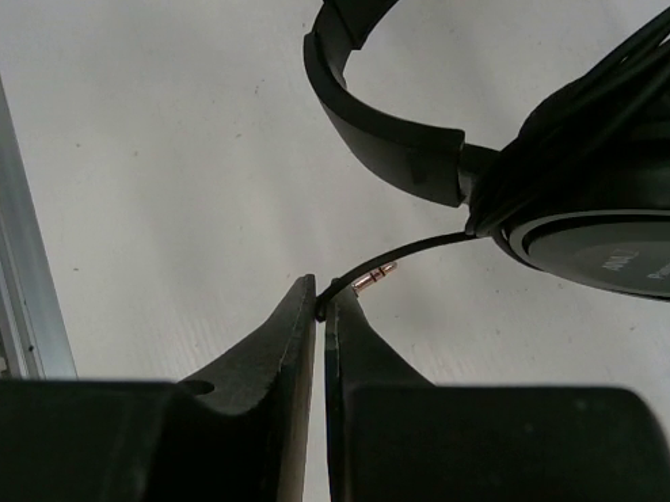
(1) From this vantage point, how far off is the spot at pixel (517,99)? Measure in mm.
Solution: around 339 millimetres
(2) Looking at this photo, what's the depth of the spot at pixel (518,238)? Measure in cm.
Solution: around 13.1 centimetres
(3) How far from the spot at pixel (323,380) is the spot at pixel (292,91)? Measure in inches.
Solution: around 11.5 inches
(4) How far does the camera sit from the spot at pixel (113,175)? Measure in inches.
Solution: around 13.2 inches
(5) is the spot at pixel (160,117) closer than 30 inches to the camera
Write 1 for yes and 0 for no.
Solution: 1
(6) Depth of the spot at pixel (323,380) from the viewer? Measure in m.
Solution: around 0.081 metres
